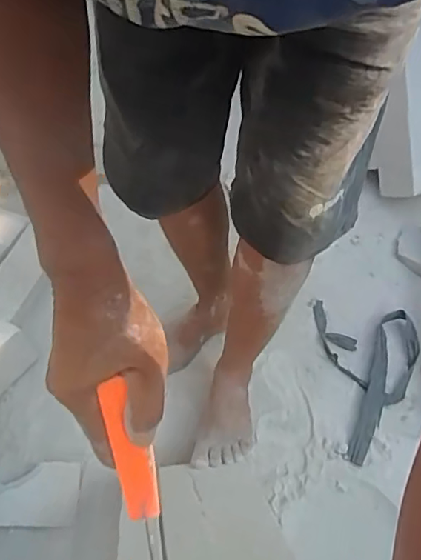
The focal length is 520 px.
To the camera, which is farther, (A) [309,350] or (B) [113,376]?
(A) [309,350]

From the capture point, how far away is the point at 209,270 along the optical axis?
3.060 feet

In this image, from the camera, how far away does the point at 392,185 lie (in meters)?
1.237

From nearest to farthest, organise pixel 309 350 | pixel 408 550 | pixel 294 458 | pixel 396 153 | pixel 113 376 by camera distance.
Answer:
1. pixel 408 550
2. pixel 113 376
3. pixel 294 458
4. pixel 309 350
5. pixel 396 153

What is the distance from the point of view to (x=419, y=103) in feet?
4.013

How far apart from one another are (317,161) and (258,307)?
0.276m

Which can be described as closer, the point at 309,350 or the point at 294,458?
the point at 294,458

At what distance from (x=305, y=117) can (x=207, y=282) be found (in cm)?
47.3

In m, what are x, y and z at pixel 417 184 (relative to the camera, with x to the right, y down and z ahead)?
(0.482, -0.222, 1.258)

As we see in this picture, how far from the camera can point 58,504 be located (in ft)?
2.862

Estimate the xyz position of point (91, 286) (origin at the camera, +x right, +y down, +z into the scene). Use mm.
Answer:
(-75, 4, 327)

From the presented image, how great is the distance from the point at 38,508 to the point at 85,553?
109 mm

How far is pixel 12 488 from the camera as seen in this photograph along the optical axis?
34.56 inches

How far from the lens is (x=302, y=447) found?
0.979m

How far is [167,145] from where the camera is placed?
26.29 inches

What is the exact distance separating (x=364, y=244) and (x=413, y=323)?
242mm

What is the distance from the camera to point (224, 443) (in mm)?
887

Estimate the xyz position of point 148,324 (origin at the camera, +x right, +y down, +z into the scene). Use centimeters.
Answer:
(-4.0, 2.8, 33.2)

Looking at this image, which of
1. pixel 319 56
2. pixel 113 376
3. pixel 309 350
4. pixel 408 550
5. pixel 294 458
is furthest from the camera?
pixel 309 350

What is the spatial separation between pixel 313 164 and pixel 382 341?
641mm

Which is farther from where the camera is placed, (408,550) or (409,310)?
(409,310)

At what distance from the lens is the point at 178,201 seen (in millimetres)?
736

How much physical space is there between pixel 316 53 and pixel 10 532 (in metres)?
0.842
